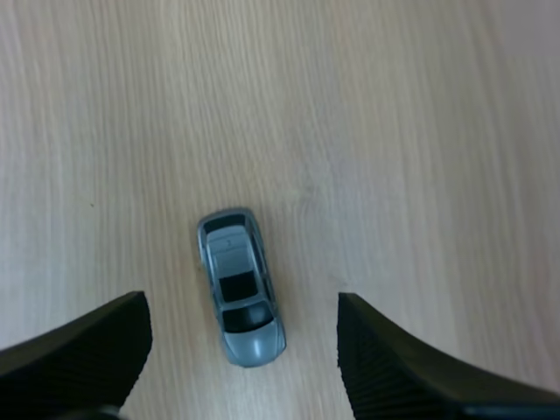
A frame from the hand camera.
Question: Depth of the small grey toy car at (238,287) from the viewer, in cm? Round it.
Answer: 13

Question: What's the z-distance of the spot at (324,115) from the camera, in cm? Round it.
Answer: 17

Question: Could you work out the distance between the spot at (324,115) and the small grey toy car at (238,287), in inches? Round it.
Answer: 4

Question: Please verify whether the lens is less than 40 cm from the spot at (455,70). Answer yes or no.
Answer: Yes.

